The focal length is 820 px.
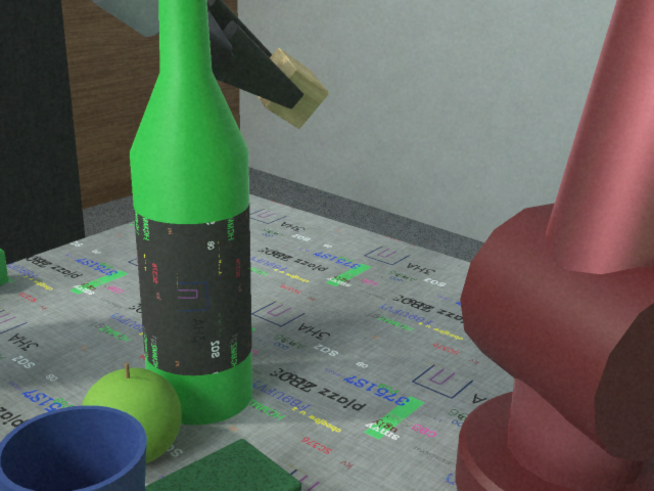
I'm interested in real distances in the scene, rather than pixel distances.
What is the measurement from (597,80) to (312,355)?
0.33 m

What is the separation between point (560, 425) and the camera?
1.489 feet

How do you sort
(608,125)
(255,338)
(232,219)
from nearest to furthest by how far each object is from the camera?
(608,125) → (232,219) → (255,338)

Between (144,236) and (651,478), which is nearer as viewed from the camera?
(651,478)

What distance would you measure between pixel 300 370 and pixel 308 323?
0.08m

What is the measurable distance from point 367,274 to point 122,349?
0.25 m

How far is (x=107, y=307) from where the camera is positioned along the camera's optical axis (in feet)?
2.39

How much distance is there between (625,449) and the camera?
0.43 meters

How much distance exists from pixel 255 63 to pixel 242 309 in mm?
187

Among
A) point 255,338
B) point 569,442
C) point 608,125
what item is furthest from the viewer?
point 255,338

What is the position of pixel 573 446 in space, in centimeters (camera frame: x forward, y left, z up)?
(45.5, -13.6, -11.1)

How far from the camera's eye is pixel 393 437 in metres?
0.56

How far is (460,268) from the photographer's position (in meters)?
0.82

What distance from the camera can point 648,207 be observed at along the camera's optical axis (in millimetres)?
406

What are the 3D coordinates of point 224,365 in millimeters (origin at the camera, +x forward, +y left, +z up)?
(560, 70, -82)

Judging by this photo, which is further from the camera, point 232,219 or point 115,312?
point 115,312

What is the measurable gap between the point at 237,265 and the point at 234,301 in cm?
2.5

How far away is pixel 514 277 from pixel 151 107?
0.791ft

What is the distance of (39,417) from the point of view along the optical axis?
394 mm

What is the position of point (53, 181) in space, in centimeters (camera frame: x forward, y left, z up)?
(121.7, 40.4, 9.4)

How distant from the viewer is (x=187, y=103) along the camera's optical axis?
0.50 meters

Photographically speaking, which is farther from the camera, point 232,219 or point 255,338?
point 255,338

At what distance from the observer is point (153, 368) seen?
1.859ft
